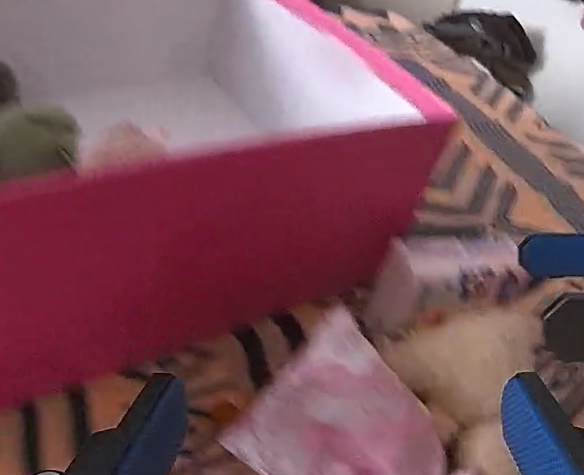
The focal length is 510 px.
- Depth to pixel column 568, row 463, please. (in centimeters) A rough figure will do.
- 7 centimeters.
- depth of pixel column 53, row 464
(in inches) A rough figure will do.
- 7 inches.
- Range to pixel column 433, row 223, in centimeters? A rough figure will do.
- 33 centimeters.
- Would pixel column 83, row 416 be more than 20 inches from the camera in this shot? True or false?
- False.
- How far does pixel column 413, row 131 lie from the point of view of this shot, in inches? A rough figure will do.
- 8 inches.
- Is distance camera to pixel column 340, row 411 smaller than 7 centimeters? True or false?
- False.
